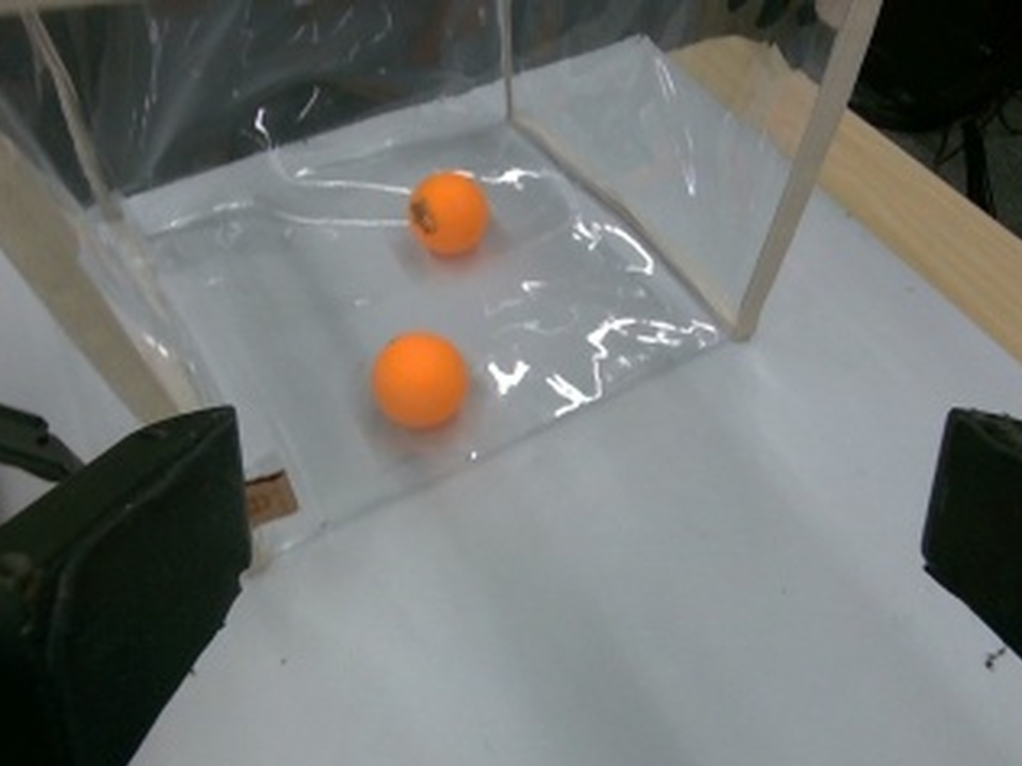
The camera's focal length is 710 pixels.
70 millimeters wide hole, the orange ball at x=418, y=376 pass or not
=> yes
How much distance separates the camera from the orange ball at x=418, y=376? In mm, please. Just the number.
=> 282
